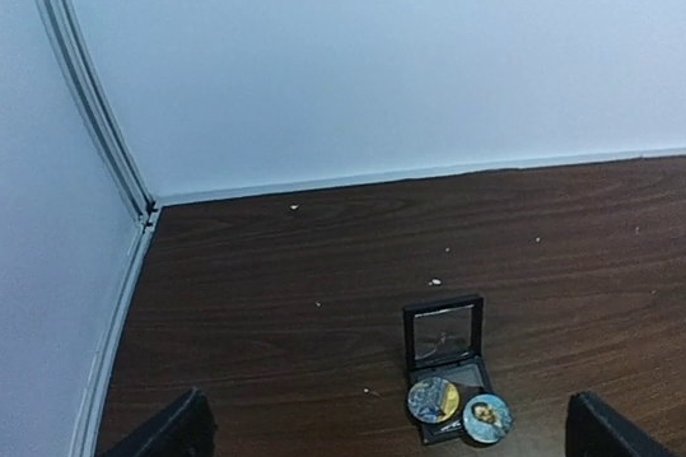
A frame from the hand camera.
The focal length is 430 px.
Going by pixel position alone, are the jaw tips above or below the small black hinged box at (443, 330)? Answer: below
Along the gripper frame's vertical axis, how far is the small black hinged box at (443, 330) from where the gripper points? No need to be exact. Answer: 0.16m down
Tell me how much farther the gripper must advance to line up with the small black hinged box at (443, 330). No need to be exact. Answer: 0.22m
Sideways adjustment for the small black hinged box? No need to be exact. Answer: 0.05m right
